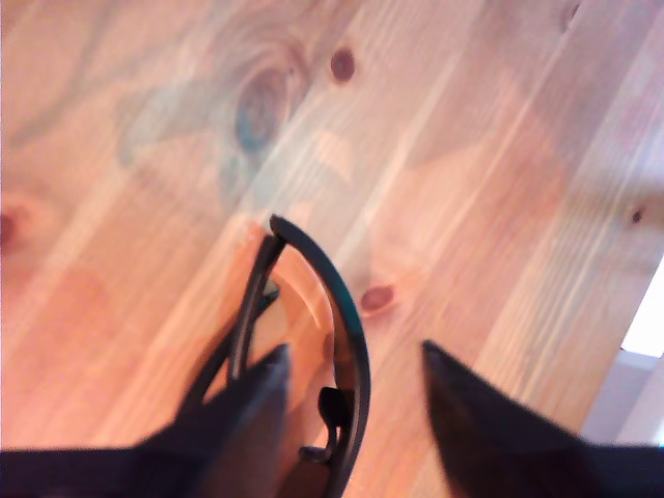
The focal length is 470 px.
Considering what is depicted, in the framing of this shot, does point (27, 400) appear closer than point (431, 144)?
Yes

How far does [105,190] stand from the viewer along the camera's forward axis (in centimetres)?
17.2

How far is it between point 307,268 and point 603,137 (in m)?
0.179

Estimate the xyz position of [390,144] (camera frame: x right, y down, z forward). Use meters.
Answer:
(0.023, -0.050, 0.211)

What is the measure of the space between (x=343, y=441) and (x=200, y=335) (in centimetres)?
7.9

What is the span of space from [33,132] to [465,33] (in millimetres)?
184

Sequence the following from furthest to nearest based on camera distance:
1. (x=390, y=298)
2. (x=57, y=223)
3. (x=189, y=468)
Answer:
(x=390, y=298), (x=57, y=223), (x=189, y=468)

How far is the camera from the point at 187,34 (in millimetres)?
177

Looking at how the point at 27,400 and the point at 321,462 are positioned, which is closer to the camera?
the point at 27,400

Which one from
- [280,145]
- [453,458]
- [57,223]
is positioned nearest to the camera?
[453,458]

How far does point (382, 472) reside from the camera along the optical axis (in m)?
0.224

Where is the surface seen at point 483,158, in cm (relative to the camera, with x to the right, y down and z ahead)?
(7.1, -4.7, 23.0)

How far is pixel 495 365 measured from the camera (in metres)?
0.242

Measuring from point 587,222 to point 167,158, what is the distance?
0.215 metres

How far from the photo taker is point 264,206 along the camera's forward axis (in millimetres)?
194

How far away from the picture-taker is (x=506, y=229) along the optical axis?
0.238 m

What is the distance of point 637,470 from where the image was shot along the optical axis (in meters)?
0.053

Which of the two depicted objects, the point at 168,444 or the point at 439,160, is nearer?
the point at 168,444

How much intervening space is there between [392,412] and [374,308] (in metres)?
0.051

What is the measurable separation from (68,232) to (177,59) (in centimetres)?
7.5

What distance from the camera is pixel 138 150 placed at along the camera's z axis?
0.175 m

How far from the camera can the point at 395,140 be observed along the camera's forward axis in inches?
8.35

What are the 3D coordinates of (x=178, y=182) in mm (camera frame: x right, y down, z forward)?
(-62, -28, 181)
